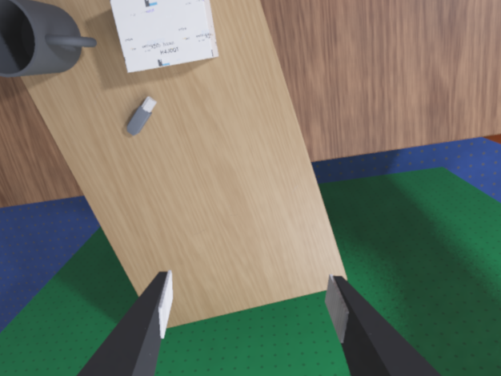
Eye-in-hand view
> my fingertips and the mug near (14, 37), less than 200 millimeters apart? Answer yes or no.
no
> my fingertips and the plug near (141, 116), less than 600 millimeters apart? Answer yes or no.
yes
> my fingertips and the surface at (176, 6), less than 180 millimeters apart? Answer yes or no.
no
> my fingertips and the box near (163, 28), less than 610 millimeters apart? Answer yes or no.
yes
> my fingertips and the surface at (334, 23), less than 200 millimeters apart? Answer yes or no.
no
